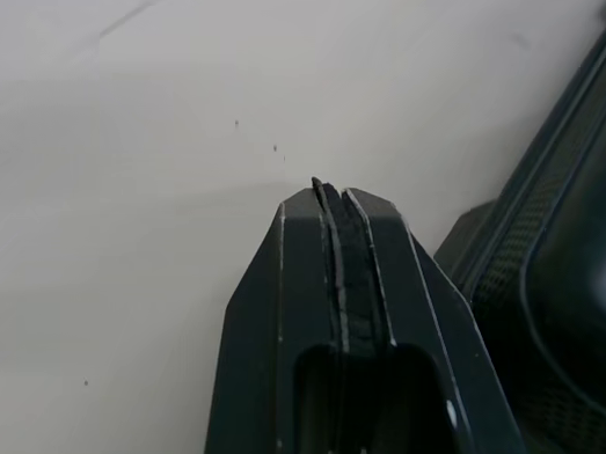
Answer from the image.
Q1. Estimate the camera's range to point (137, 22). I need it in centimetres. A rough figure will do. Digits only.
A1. 15

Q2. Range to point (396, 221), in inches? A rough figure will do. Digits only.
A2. 3

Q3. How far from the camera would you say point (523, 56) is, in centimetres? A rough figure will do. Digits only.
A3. 16

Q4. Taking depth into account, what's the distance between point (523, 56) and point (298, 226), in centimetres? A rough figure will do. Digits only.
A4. 14

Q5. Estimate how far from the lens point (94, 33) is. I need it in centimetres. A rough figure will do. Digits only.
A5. 15

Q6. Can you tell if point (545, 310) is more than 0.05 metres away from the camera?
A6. Yes

